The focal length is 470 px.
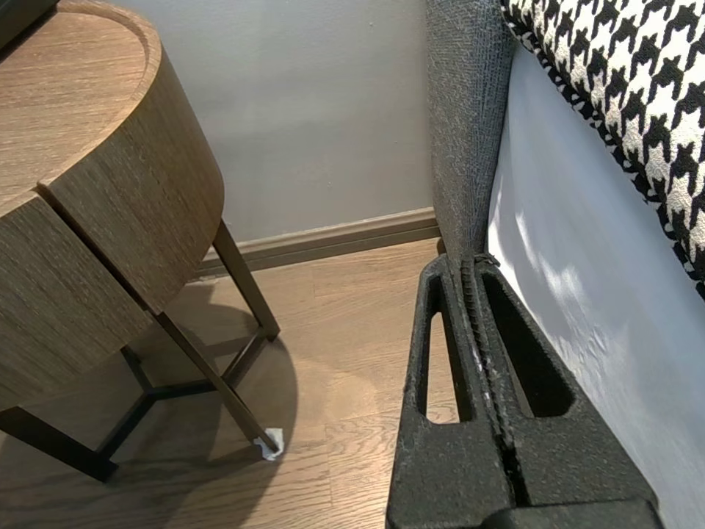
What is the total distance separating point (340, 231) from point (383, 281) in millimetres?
132

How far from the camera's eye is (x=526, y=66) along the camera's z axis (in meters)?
0.320

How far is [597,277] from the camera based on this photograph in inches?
11.38

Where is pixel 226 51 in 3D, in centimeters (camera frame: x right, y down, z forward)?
(-16.3, -27.8, 62.6)

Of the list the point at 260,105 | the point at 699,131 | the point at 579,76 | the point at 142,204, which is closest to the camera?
the point at 699,131

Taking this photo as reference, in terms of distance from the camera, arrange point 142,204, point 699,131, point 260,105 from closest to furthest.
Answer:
point 699,131, point 142,204, point 260,105

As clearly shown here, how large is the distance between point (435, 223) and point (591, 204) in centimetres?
56.3

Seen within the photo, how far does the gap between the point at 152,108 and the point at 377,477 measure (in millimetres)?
590

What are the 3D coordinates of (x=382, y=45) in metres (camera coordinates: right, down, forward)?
(0.040, -0.287, 0.613)

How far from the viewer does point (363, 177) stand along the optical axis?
2.551ft

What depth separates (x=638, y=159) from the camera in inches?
7.17

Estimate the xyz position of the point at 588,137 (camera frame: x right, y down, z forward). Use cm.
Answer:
(13.8, -7.4, 26.1)

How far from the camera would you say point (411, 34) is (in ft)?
1.959

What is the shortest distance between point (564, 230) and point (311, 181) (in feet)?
1.754

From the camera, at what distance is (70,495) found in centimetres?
76.7

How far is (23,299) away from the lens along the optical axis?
0.320 metres

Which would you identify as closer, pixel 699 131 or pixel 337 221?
pixel 699 131

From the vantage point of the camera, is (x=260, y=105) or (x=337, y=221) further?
(x=337, y=221)

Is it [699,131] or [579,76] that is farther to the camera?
[579,76]

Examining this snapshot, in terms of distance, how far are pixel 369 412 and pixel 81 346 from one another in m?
0.496

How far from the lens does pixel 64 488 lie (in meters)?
0.773

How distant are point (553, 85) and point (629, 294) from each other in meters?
0.138

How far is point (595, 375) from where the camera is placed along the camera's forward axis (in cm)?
31.7
